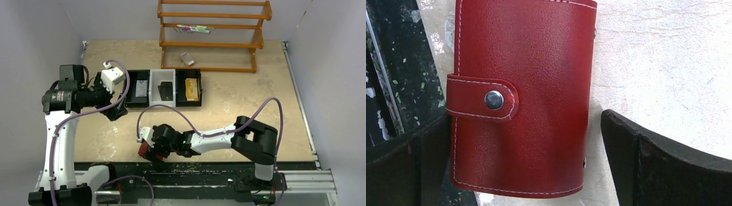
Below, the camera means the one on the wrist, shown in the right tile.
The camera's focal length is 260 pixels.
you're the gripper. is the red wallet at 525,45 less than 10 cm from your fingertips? Yes
